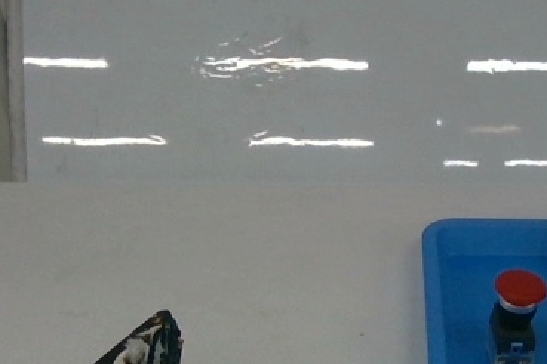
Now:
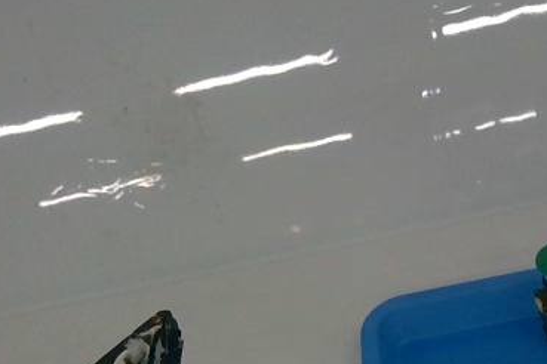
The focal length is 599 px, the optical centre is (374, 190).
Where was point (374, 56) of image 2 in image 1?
[459, 37]
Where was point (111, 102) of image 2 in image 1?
[235, 25]
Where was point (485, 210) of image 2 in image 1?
[521, 183]
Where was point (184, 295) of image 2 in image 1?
[259, 196]
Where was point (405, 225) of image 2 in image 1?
[452, 181]
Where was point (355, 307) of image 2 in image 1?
[408, 227]
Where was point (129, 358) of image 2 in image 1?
on the gripper
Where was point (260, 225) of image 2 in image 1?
[332, 154]
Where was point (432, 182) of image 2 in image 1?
[482, 150]
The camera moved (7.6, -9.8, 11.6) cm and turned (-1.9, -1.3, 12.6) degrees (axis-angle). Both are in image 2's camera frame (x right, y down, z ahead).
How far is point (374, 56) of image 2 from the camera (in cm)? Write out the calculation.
In image 1: (459, 37)
Lens distortion: small
Corrected for the turn = (459, 37) rotated by (1.9, 1.3, -12.6) degrees = (436, -1)
Disparity in x = 436 - 374 = 62 px
Pixels from centre = 436 - 374 = 62 px
Depth = (focal length * move right - pixels from centre * move ahead) / disparity = (599 * 7.6 - 62 * 11.6) / 62 = (4552.4 - 719.2) / 62 = 3833.2 / 62 = 61.8 cm
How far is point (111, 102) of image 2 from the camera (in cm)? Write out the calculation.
In image 1: (235, 25)
Lens distortion: small
Corrected for the turn = (235, 25) rotated by (1.9, 1.3, -12.6) degrees = (213, 38)
Disparity in x = 213 - 111 = 102 px
Pixels from centre = 213 - 374 = -161 px
Depth = (focal length * move right - pixels from centre * move ahead) / disparity = (599 * 7.6 - (-161) * 11.6) / 102 = (4552.4 - (-1867.6)) / 102 = 6420 / 102 = 62.9 cm
